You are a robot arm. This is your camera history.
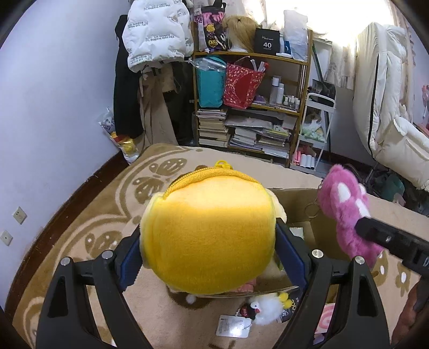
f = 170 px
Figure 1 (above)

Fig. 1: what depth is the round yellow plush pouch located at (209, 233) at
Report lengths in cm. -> 8.2 centimetres.
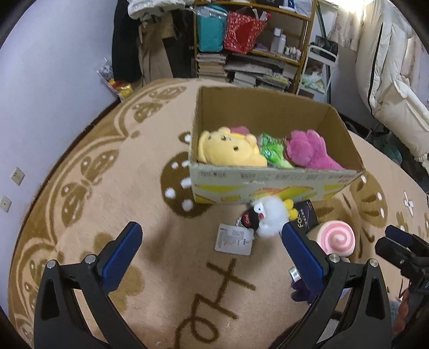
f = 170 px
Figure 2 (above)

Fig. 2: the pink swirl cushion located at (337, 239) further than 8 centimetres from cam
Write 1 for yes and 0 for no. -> 1
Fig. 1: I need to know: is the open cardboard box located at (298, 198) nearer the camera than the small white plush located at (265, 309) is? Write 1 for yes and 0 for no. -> 0
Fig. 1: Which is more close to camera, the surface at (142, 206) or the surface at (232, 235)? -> The surface at (232, 235).
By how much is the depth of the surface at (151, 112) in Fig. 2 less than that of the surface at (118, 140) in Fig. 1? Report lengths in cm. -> 60.1 centimetres.
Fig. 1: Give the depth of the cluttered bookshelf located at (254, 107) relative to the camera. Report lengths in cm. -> 96.7 centimetres.
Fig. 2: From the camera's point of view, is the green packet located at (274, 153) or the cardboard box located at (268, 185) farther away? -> The green packet.
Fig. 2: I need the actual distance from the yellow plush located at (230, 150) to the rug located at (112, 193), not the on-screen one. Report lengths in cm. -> 20.9 centimetres.
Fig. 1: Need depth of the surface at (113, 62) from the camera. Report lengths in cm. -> 80.7 centimetres.
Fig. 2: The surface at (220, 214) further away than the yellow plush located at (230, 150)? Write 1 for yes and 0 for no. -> 1
